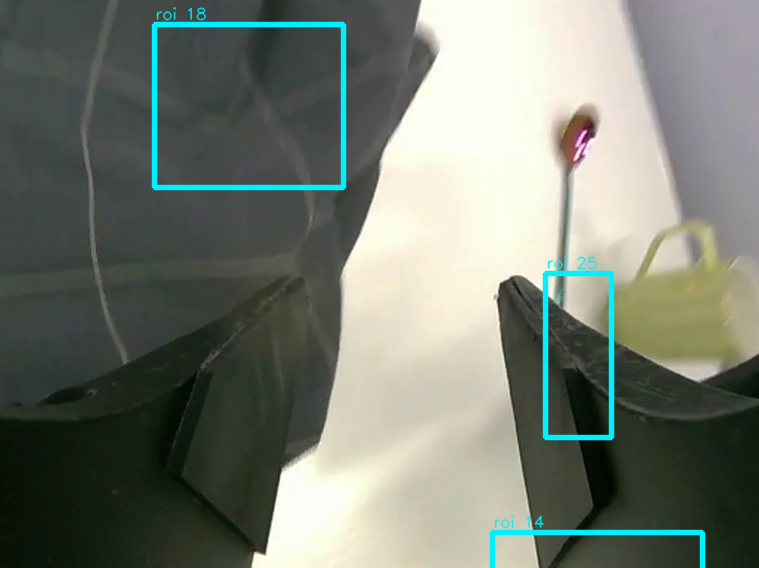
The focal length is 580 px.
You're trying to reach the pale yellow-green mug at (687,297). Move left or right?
Right.
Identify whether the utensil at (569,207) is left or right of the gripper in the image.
Right.
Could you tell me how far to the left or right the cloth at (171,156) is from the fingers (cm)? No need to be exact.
12 centimeters left.
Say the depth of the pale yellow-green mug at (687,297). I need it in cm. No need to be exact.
45 centimeters.
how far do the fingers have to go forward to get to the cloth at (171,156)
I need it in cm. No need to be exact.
12 centimeters.
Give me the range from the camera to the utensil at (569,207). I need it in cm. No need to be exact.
51 centimeters.
